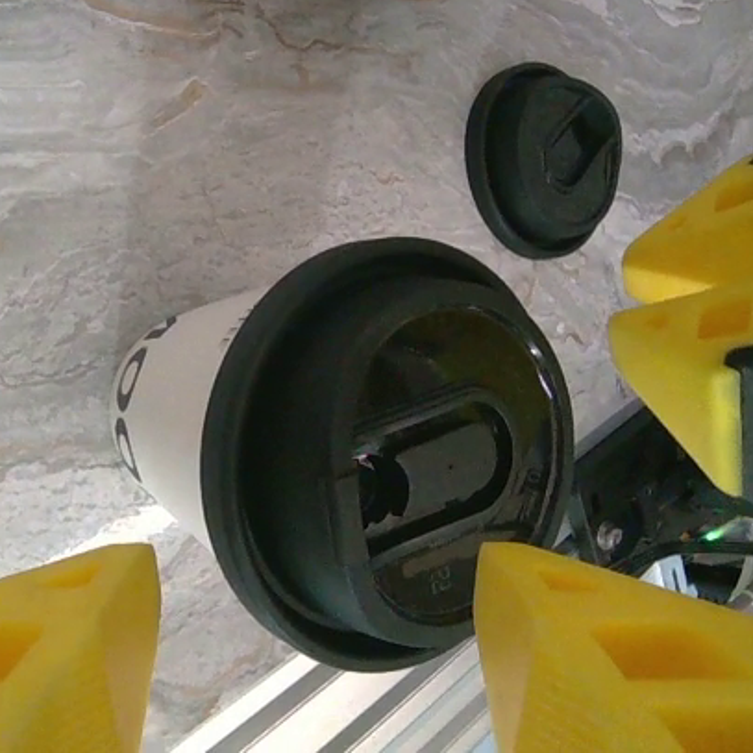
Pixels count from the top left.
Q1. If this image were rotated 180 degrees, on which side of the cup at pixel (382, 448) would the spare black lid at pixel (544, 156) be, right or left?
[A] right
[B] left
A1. B

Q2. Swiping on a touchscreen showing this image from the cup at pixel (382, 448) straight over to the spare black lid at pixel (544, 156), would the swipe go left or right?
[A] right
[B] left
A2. A

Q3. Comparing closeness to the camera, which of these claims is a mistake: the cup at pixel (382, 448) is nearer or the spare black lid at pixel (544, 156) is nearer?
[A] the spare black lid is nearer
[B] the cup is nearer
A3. A

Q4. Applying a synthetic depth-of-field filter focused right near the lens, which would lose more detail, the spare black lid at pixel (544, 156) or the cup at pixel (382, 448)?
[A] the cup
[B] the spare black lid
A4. B

